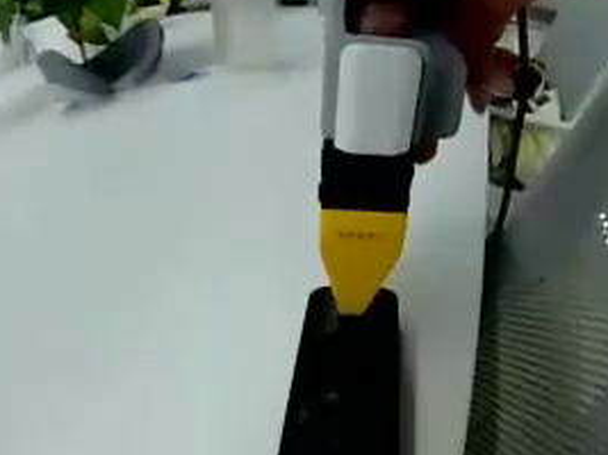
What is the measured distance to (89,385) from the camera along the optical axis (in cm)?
17.7

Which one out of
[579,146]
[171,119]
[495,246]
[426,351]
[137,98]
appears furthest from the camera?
[137,98]

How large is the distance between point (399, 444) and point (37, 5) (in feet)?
2.175

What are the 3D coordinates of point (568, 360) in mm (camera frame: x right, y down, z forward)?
(98, 45, 154)

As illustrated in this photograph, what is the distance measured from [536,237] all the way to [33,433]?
0.236 m

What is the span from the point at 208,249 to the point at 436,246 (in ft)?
0.394

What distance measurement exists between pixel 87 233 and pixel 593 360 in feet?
0.913

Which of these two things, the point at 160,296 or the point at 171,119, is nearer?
the point at 160,296

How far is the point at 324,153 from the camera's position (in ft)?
0.433

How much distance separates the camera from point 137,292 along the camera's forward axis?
228 mm

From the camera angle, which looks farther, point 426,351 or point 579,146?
point 579,146

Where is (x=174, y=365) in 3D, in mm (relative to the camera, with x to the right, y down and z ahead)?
(-53, 54, 184)

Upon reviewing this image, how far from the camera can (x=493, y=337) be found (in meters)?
0.201

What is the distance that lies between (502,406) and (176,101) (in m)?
0.454

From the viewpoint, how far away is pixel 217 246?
10.11 inches

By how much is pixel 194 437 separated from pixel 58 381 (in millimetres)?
73

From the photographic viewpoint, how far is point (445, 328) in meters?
0.194

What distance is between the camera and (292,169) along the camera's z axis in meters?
0.337

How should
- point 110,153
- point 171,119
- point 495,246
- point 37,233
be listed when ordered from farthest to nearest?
point 171,119
point 110,153
point 37,233
point 495,246

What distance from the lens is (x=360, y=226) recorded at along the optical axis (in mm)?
139

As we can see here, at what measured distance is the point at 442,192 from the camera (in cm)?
30.0

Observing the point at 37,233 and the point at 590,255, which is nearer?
the point at 590,255

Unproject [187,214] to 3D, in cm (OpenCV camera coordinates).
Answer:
(-7.0, -0.9, 29.0)
